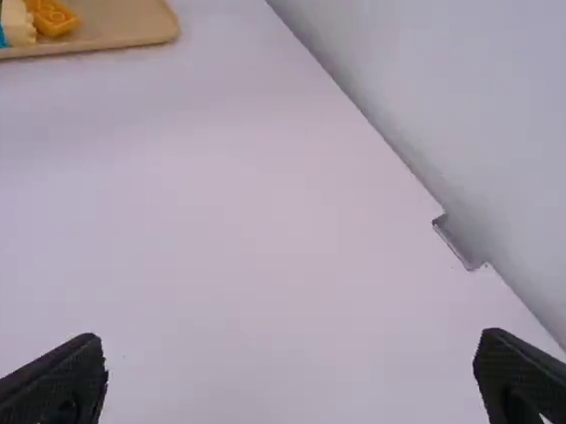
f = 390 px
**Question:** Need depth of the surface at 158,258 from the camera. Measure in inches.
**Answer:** 12.5 in

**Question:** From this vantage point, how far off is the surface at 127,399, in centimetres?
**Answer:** 25.8 cm

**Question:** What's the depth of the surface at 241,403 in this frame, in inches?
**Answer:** 10.8 in

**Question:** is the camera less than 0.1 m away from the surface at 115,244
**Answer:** No

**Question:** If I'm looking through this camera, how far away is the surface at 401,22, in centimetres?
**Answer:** 43.3 cm

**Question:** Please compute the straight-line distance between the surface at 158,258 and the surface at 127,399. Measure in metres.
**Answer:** 0.105 m

